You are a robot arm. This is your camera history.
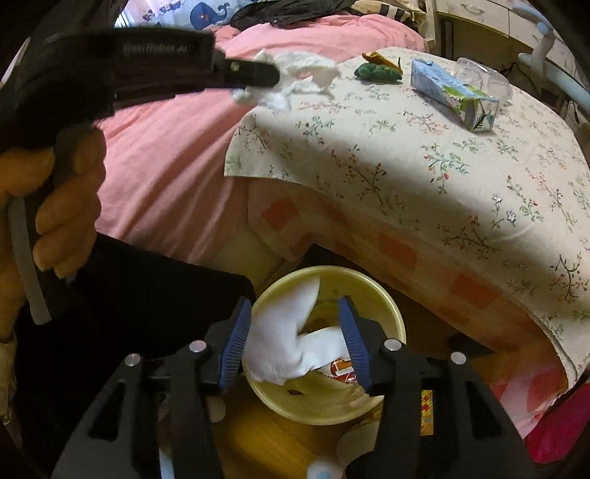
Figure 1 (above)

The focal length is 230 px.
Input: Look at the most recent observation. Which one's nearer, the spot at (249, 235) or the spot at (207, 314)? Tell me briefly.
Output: The spot at (207, 314) sits closer.
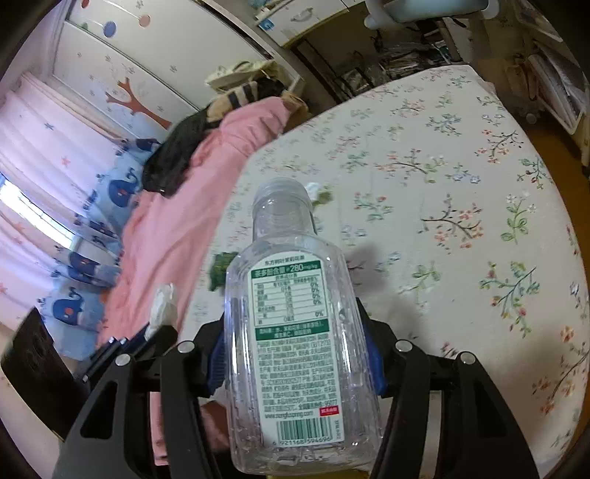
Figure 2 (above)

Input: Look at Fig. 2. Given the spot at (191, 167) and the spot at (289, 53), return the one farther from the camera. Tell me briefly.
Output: Farther: the spot at (289, 53)
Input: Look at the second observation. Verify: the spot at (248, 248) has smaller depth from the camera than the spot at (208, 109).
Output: yes
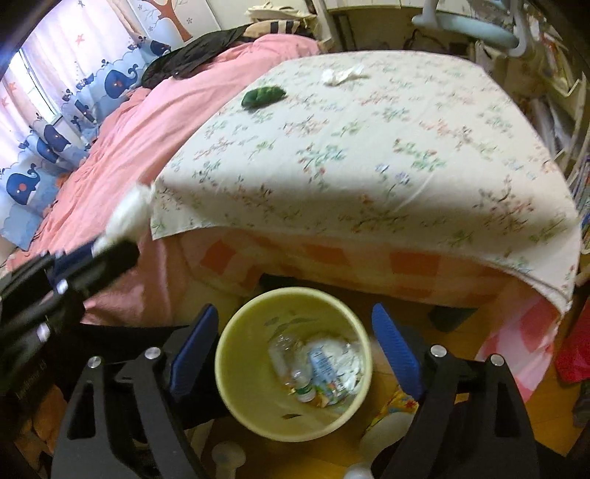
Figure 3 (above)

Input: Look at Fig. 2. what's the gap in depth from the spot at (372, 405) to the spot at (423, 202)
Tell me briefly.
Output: by 112 millimeters
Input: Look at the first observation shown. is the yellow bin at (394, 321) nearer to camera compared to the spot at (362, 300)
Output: yes
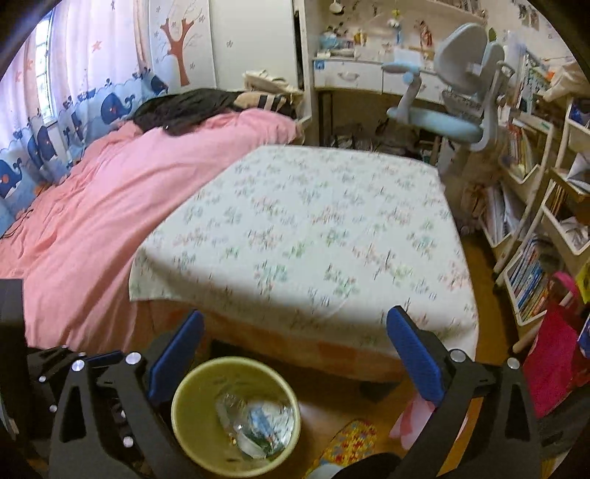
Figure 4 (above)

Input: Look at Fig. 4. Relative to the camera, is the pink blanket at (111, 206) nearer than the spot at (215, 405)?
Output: yes
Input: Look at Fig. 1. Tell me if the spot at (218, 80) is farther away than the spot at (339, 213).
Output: no
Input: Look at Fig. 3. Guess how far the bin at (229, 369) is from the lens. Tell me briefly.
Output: Close to 298 millimeters.
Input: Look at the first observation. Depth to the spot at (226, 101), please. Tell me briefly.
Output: 253 millimeters, roughly.
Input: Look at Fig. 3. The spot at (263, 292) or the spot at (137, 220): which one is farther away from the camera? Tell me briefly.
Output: Probably the spot at (263, 292).
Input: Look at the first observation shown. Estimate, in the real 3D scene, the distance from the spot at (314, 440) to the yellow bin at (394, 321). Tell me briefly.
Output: roughly 365 millimeters
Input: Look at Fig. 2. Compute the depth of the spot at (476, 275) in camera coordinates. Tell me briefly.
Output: Somewhere near 117 millimeters.
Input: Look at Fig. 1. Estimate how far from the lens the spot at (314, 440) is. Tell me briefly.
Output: Looks like 368 millimeters.
